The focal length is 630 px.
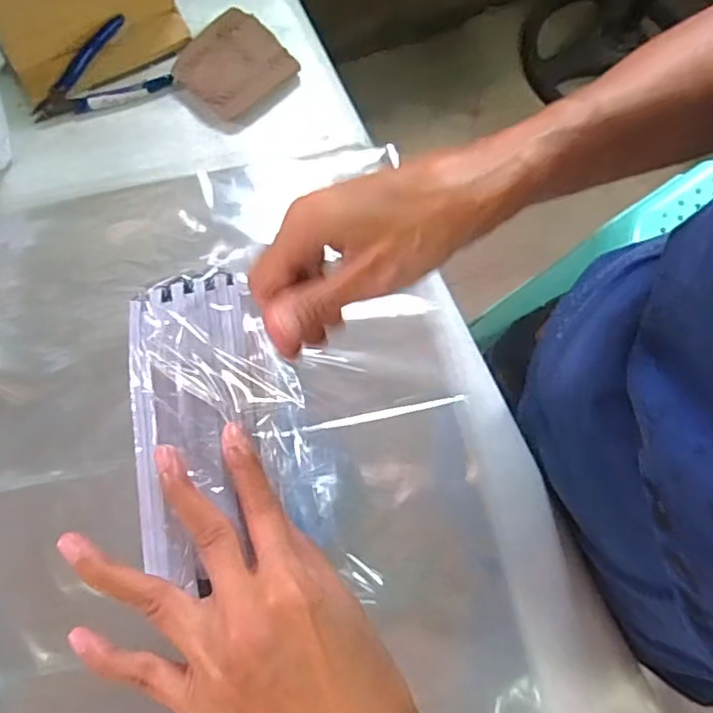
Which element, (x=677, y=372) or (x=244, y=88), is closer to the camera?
(x=677, y=372)

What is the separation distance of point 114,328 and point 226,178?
0.167 m

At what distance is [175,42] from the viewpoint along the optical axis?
1.952 feet

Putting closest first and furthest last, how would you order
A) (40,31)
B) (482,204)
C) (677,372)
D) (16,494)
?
(482,204) < (677,372) < (16,494) < (40,31)

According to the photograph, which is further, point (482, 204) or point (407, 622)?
point (407, 622)

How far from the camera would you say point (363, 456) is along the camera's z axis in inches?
20.00

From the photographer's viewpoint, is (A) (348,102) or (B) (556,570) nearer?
(B) (556,570)

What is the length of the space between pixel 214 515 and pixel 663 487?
0.209 metres

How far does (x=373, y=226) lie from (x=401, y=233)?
12 mm

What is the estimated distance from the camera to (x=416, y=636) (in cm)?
46.4

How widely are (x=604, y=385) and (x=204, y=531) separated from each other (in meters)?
0.262

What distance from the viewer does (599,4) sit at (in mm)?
1772

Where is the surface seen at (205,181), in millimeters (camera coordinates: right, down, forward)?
(-136, -155, 550)

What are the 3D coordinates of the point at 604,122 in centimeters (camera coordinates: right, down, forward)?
(10.4, -10.0, 28.4)

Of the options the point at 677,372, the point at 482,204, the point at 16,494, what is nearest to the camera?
the point at 482,204

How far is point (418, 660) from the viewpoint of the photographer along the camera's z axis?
17.98 inches

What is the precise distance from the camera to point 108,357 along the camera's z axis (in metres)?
0.501

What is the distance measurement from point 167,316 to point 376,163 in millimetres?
327

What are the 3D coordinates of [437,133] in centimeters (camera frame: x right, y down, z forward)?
(18.0, -52.6, 152.4)

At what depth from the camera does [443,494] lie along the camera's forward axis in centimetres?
50.6

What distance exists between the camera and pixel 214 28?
1.897 feet

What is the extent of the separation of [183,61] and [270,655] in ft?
1.705

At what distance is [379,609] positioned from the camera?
1.527ft
